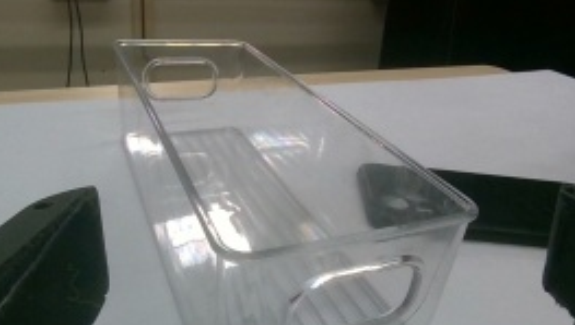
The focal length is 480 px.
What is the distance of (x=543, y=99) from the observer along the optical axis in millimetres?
578

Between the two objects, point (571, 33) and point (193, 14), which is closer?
point (571, 33)

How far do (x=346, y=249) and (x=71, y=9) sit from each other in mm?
1458

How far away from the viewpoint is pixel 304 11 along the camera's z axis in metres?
1.797

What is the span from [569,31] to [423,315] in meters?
1.307

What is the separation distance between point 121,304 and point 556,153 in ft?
1.298

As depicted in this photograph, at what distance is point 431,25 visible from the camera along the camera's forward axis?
157.1cm

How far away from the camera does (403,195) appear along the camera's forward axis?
0.689 feet

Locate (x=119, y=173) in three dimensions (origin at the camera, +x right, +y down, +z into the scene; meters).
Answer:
(-0.115, 0.008, 0.321)

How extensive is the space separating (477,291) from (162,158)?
0.175m

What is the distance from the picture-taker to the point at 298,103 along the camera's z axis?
0.292m

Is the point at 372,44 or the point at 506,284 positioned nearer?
the point at 506,284

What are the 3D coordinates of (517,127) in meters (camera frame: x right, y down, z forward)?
(0.232, -0.035, 0.484)

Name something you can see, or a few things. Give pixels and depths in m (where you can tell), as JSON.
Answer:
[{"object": "bin", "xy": [274, 197], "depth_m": 0.311}, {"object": "phone", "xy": [482, 206]}]

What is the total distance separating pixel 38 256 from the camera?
0.065m

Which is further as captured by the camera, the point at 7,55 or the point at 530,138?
the point at 7,55

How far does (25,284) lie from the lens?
0.061m

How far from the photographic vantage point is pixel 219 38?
1669 mm
